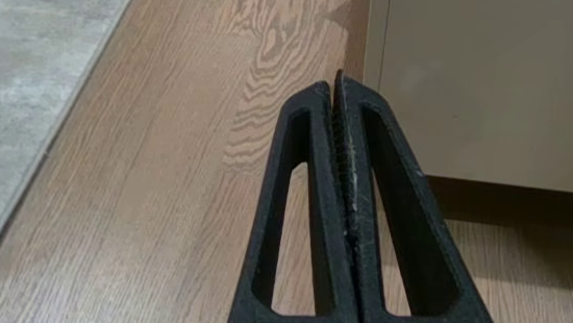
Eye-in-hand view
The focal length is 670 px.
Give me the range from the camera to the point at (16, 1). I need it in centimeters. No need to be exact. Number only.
125
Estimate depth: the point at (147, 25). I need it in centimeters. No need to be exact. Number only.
121
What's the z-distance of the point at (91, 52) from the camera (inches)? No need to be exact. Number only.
45
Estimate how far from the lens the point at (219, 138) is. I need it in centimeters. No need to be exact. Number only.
104
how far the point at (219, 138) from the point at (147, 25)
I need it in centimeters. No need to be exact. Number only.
31
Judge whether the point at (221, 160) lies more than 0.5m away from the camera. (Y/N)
Y
